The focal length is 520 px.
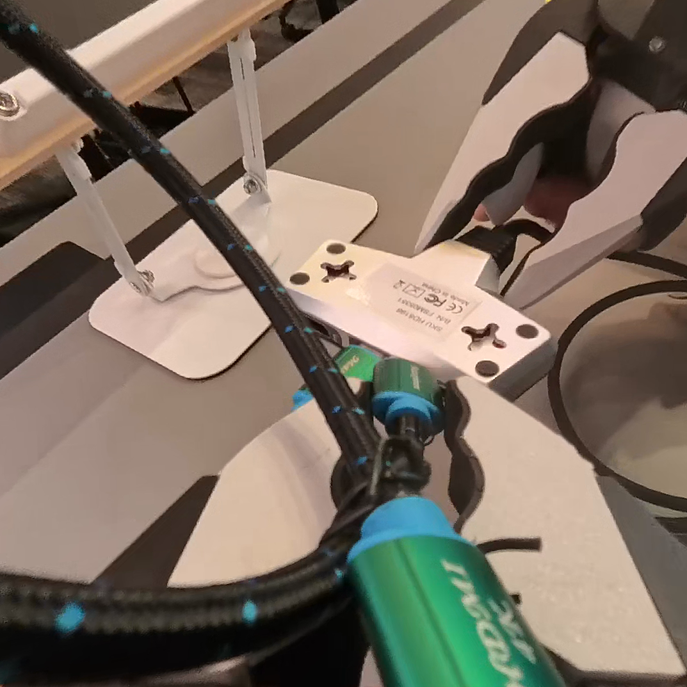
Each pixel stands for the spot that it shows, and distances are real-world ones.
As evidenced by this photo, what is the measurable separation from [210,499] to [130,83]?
298 millimetres

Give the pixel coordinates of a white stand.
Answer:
(228, 282)

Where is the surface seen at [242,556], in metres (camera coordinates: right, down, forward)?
(-0.015, 0.033, 0.075)

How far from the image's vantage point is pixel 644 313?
0.32 metres

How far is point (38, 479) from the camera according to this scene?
364 millimetres

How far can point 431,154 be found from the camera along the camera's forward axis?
506 millimetres

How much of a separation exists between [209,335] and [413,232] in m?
0.18

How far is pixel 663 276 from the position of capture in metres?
0.33

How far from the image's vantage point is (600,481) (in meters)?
0.08

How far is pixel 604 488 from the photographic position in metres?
0.08

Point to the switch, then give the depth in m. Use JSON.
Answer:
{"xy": [419, 304], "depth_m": 0.178}

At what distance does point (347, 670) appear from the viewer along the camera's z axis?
0.07 metres

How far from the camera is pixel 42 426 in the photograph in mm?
399

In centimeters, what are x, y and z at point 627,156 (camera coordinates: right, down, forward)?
(10.7, -6.7, 19.2)
